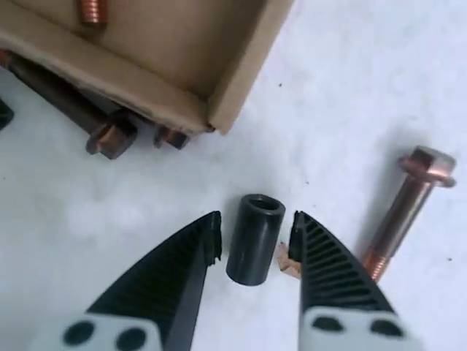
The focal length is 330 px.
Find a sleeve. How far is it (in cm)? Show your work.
Location: (253, 245)
Edges: (240, 284), (265, 195)
Apparent span = √((265 − 240)² + (284 − 195)²) = 92 px
True span ≈ 4.0 cm
Depth = focal length × true span ÷ apparent span = 330 × 4.0 ÷ 92 = 14.3 cm
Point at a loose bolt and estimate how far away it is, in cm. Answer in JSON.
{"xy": [405, 212], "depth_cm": 14.0}
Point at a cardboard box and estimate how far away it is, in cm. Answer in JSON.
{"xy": [241, 81], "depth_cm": 9.6}
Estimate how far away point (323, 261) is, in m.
0.10
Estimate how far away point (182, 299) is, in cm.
9.1
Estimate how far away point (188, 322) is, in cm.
9.7
